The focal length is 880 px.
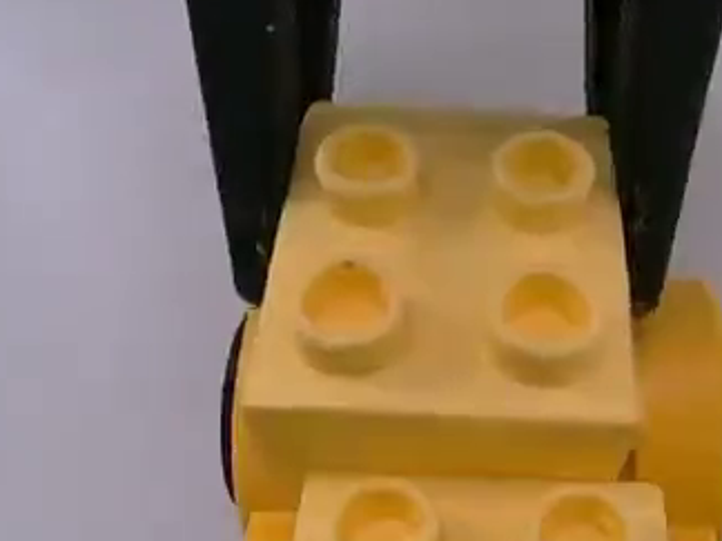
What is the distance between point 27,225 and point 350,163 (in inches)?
3.94

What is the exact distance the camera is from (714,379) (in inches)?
3.59

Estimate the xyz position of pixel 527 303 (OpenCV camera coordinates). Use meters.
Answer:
(0.015, 0.003, 0.079)

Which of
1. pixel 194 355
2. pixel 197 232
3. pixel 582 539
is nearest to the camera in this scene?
pixel 582 539

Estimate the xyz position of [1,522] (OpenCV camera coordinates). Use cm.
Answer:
(-4.9, 3.5, 12.5)

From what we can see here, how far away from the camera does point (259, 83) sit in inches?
3.30

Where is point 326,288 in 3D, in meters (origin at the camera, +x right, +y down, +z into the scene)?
(-0.003, 0.002, 0.081)

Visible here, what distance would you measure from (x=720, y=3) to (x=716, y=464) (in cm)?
4.8

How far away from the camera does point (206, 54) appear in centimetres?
8.4

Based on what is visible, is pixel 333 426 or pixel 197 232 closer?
pixel 333 426

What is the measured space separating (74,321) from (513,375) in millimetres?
98

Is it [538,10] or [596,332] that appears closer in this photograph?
[596,332]

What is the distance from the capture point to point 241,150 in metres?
0.087

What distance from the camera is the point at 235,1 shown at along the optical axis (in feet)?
0.269

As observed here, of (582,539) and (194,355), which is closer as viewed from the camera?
(582,539)

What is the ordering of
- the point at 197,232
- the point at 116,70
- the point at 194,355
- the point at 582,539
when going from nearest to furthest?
1. the point at 582,539
2. the point at 194,355
3. the point at 197,232
4. the point at 116,70

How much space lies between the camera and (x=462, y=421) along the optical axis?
72 mm

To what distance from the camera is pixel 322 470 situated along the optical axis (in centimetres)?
7.9

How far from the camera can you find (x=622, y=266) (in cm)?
8.0

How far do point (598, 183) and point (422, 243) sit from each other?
0.064ft

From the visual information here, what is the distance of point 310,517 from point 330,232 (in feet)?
0.087

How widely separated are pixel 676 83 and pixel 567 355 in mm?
29

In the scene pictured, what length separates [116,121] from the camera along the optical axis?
191 millimetres
